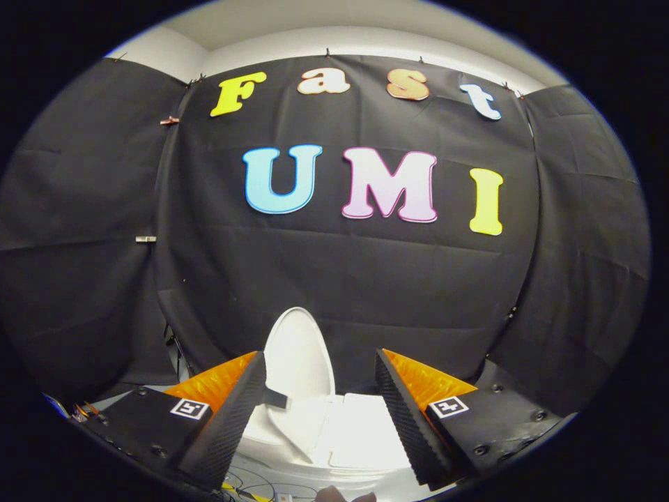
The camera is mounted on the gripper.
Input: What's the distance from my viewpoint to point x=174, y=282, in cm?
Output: 101.5cm
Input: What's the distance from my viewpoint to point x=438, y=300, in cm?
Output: 88.1cm
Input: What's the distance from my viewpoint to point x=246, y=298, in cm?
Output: 99.8cm
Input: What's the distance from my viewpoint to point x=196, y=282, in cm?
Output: 101.6cm
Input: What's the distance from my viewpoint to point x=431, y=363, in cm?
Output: 94.5cm
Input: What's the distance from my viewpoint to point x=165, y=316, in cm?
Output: 99.0cm
